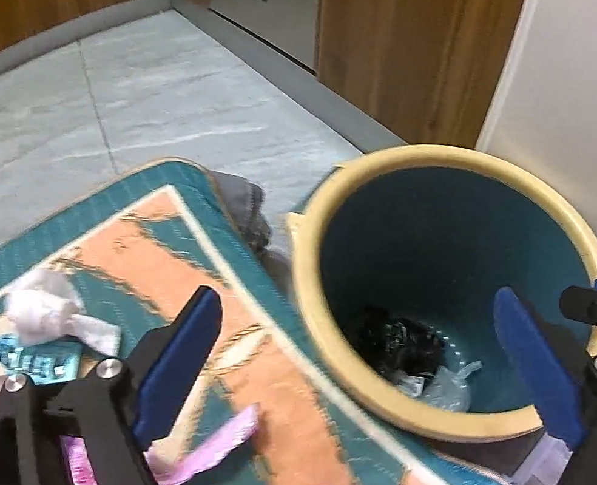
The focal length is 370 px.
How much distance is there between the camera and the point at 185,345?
0.09 meters

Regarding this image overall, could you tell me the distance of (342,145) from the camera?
2.419ft

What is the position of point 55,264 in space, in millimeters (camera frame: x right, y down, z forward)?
(-212, 27, 275)

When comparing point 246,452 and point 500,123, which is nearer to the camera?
point 246,452

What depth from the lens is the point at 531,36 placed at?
23.2cm

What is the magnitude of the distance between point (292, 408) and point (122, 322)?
0.442 feet

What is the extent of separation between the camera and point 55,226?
29.8cm

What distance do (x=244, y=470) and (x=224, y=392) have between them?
52 millimetres

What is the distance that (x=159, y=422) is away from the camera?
0.250 ft

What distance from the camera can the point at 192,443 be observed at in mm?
201

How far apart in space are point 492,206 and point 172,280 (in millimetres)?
296

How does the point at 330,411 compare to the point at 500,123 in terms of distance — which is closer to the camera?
the point at 330,411

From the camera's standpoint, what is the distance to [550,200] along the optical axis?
280 millimetres

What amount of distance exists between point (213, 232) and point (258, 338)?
3.84 inches

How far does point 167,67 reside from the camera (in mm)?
967

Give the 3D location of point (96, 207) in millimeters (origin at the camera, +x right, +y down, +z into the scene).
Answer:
(-189, -26, 311)

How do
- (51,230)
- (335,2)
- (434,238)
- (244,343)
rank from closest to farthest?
(244,343) < (51,230) < (434,238) < (335,2)

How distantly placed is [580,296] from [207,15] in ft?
4.13

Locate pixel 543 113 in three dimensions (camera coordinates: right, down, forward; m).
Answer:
(0.214, -0.109, 0.262)

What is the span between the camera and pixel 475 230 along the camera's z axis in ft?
1.17

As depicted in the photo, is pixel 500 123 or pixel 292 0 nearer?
pixel 500 123

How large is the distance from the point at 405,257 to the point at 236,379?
0.25 m

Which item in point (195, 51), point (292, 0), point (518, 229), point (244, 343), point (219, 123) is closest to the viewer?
point (244, 343)
